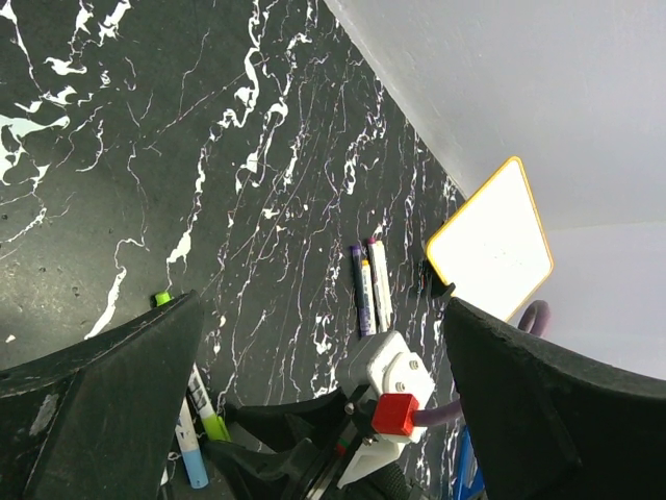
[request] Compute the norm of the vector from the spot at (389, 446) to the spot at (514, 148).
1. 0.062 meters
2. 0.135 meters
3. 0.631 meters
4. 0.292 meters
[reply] 3.
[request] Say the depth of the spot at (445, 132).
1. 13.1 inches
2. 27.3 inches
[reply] 2.
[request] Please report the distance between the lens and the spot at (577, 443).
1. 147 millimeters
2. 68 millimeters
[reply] 2.
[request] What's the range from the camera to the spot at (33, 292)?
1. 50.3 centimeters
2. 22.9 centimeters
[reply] 2.
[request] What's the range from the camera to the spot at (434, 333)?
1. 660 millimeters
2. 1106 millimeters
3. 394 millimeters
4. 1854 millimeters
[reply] 1.
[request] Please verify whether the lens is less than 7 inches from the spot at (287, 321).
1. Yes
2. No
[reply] 2.
